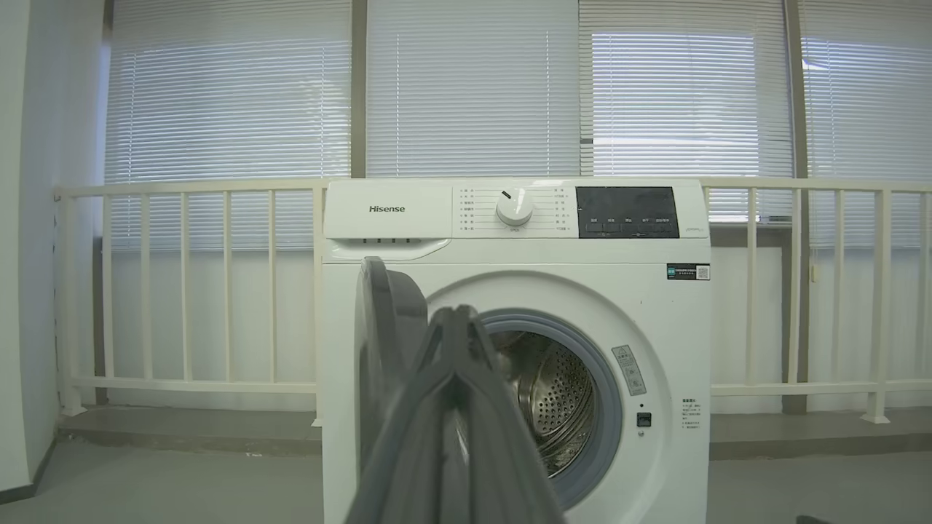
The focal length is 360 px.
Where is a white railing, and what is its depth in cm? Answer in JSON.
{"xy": [181, 290], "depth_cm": 125.8}
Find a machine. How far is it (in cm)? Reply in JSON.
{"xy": [510, 219], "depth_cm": 51.9}
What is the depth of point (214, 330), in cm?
128.6
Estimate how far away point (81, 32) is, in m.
1.191
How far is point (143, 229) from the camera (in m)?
1.278
